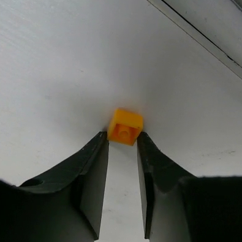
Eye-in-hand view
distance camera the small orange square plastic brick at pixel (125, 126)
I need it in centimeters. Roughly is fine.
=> 13 cm or so.
